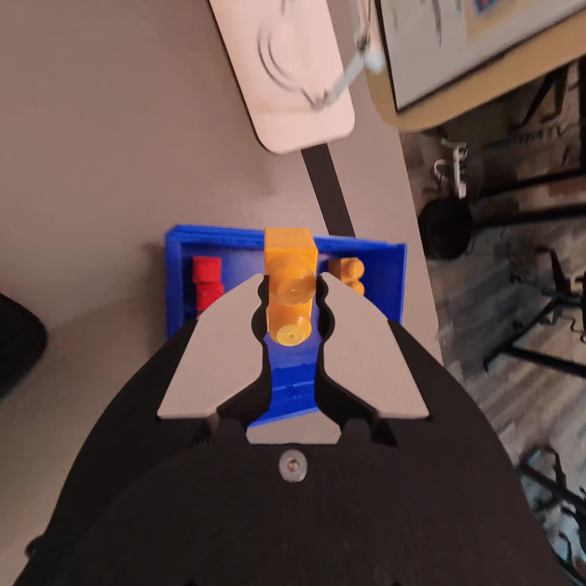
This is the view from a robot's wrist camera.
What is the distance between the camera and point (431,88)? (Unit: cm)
19.1 cm
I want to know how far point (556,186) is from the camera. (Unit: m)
1.823 m
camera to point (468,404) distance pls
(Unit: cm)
6.5 cm
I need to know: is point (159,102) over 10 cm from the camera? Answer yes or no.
yes
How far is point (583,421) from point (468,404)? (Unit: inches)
171.2 in
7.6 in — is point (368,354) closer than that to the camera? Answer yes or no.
yes
